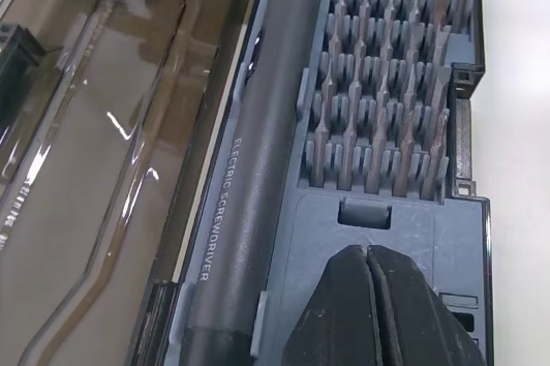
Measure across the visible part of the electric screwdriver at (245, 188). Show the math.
Physical size ≈ 1.5 cm
Endpoints: (224, 185), (281, 195)
Size in pixels = sqrt((281 - 224)^2 + (195 - 185)^2) = 58 px
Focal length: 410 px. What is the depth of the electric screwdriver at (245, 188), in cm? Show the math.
Depth = focal length * physical size / size in pixels = 410 * 1.5 / 58 = 10.6 cm
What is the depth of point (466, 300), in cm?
9.9
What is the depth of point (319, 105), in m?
0.12
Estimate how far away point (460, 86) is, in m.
0.12
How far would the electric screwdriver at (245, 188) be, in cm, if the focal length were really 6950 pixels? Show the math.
Depth = focal length * physical size / size in pixels = 6950 * 1.5 / 58 = 179.7 cm
